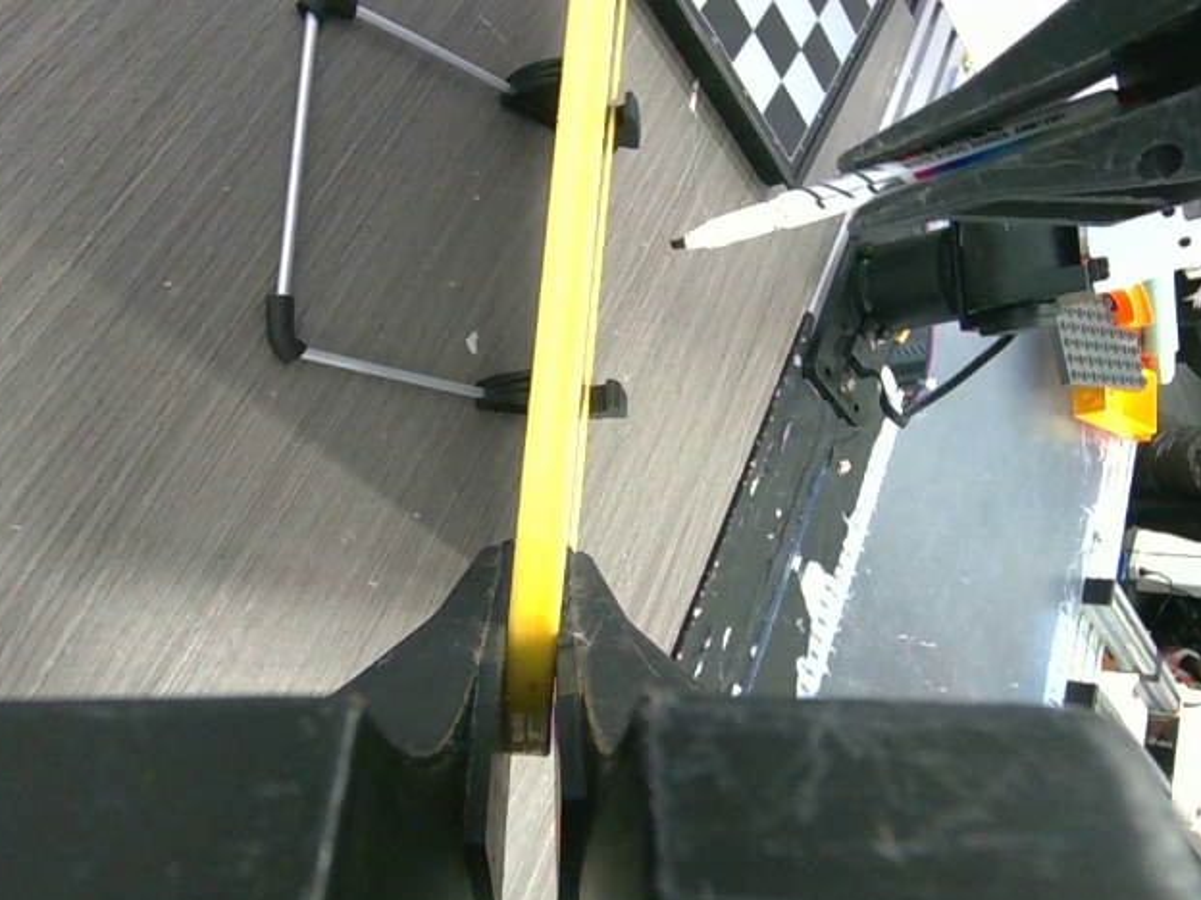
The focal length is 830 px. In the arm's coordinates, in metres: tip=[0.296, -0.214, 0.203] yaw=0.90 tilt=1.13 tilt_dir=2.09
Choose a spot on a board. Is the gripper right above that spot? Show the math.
Board: pixel (526, 677)
Spot straight below the gripper: (210, 567)
Gap right in the picture ≈ -0.025 m, ignoring height (the point only appears right of the landing spot because of the viewpoint)
Gap up in the picture ≈ -0.013 m
Picture right, in the arm's axes = (cos(yaw), sin(yaw)) = (cos(0.90), sin(0.90)) = (0.622, 0.783)
Picture up, in the arm's axes = (-sin(yaw), cos(yaw)) = (-0.783, 0.622)
Move = gap right × picture right + gap up × picture up = -0.025 × (0.622, 0.783) + (-0.013) × (-0.783, 0.622) = (-0.005, -0.028) m
Goal = tip + move = (0.296, -0.214) + (-0.005, -0.028) = (0.291, -0.242) m
Length of the move = √((-0.005)² + (-0.028)²) = 0.028 m
Lined up (within 0.02 m)? 0.028 ≥ 0.02, so no
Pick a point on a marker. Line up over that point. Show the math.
Marker: pixel (809, 202)
Spot straight below the gripper: (210, 567)
Gap right in the picture ≈ 0.106 m
Gap up in the picture ≈ 0.102 m
Picture right, in the arm's axes = (cos(yaw), sin(yaw)) = (cos(0.90), sin(0.90)) = (0.622, 0.783)
Picture up, in the arm's axes = (-sin(yaw), cos(yaw)) = (-0.783, 0.622)
Move = gap right × picture right + gap up × picture up = 0.106 × (0.622, 0.783) + 0.102 × (-0.783, 0.622) = (-0.014, 0.146) m
Goal = tip + move = (0.296, -0.214) + (-0.014, 0.146) = (0.282, -0.068) m
Length of the move = √((-0.014)² + 0.146²) = 0.147 m
Lined up to begin with (within 0.02 m)? 0.147 ≥ 0.02, so no
